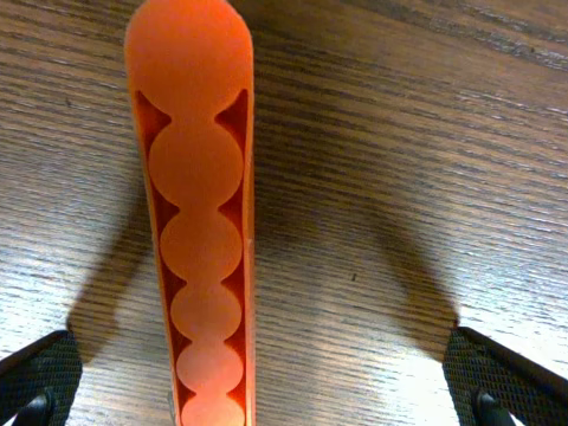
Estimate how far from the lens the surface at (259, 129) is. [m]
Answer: approximately 0.079m
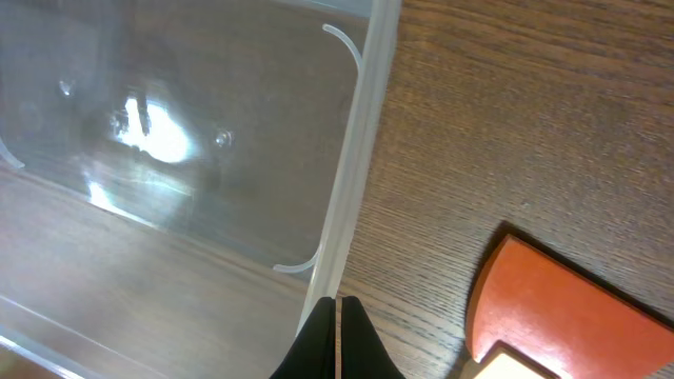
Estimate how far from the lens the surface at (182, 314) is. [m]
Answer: approximately 0.261m
